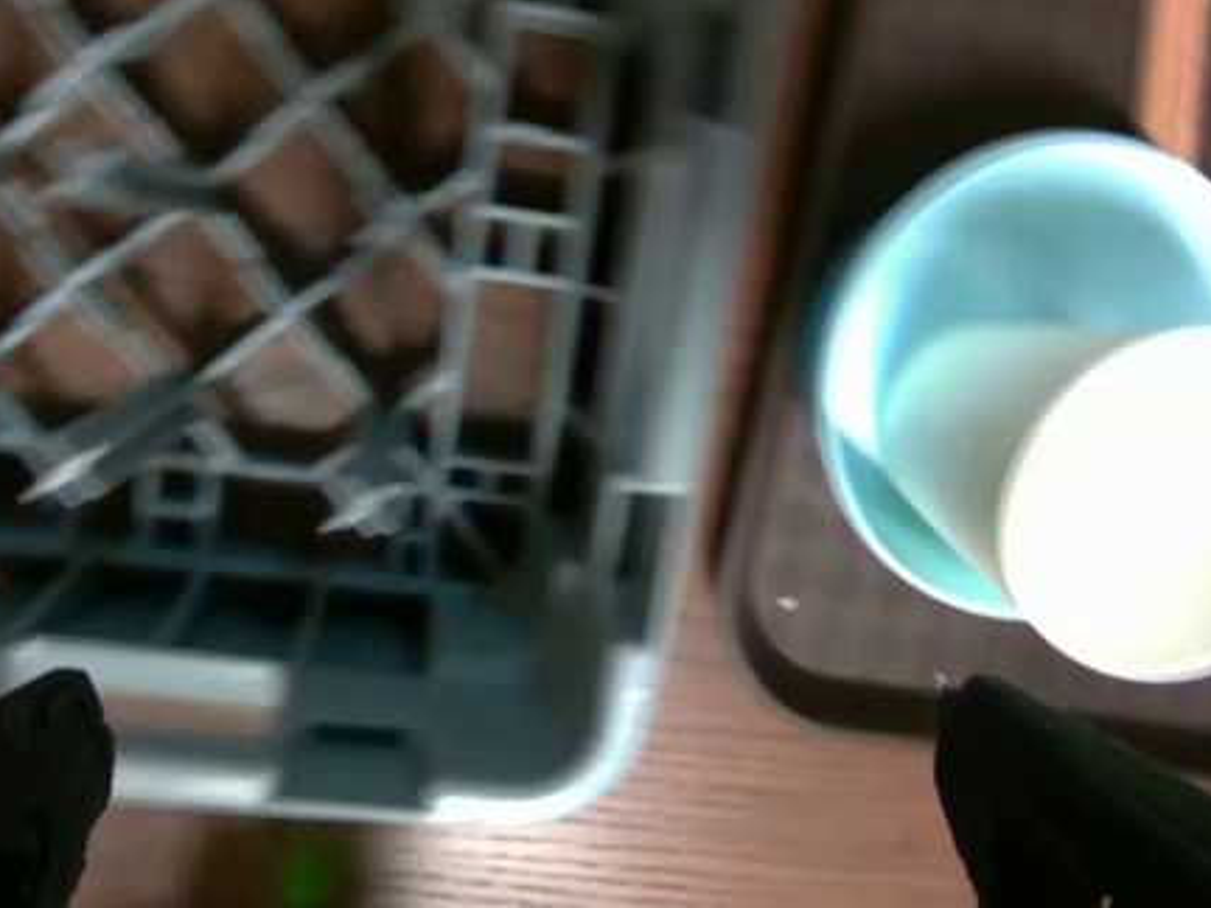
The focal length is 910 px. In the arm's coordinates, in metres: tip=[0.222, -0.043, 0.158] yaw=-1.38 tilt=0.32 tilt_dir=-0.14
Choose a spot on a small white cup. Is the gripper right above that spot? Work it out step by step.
Small white cup: pixel (1133, 463)
Spot straight below the gripper: (449, 442)
Offset right in the picture ≈ 0.133 m
Offset up in the picture ≈ 0.010 m, ignoring height (the point only appears below the landing spot because of the viewpoint)
Picture right, in the arm's axes = (cos(yaw), sin(yaw)) = (cos(-1.38), sin(-1.38)) = (0.190, -0.982)
Picture up, in the arm's axes = (-sin(yaw), cos(yaw)) = (0.982, 0.190)
Move = offset right × picture right + offset up × picture up = 0.133 × (0.190, -0.982) + 0.010 × (0.982, 0.190) = (0.035, -0.129) m
Goal = tip + move = (0.222, -0.043) + (0.035, -0.129) = (0.257, -0.172) m
Distance to move = √(0.035² + (-0.129)²) = 0.134 m
Lined up (within 0.02 m)? 0.134 ≥ 0.02, so no
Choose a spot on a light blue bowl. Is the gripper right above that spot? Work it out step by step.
Light blue bowl: pixel (1072, 231)
Spot straight below the gripper: (449, 442)
Offset right in the picture ≈ 0.165 m
Offset up in the picture ≈ 0.059 m
Picture right, in the arm's axes = (cos(yaw), sin(yaw)) = (cos(-1.38), sin(-1.38)) = (0.190, -0.982)
Picture up, in the arm's axes = (-sin(yaw), cos(yaw)) = (0.982, 0.190)
Move = offset right × picture right + offset up × picture up = 0.165 × (0.190, -0.982) + 0.059 × (0.982, 0.190) = (0.089, -0.151) m
Goal = tip + move = (0.222, -0.043) + (0.089, -0.151) = (0.311, -0.194) m
Distance to move = √(0.089² + (-0.151)²) = 0.175 m
Lined up (within 0.02 m)? 0.175 ≥ 0.02, so no
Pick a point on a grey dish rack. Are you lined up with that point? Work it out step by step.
Grey dish rack: pixel (354, 603)
Spot straight below the gripper: (449, 442)
Offset right in the picture ≈ -0.026 m
Offset up in the picture ≈ -0.046 m
Picture right, in the arm's axes = (cos(yaw), sin(yaw)) = (cos(-1.38), sin(-1.38)) = (0.190, -0.982)
Picture up, in the arm's axes = (-sin(yaw), cos(yaw)) = (0.982, 0.190)
Move = offset right × picture right + offset up × picture up = -0.026 × (0.190, -0.982) + (-0.046) × (0.982, 0.190) = (-0.050, 0.017) m
Goal = tip + move = (0.222, -0.043) + (-0.050, 0.017) = (0.172, -0.026) m
Distance to move = √((-0.050)² + 0.017²) = 0.053 m
Lined up (within 0.02 m)? 0.053 ≥ 0.02, so no
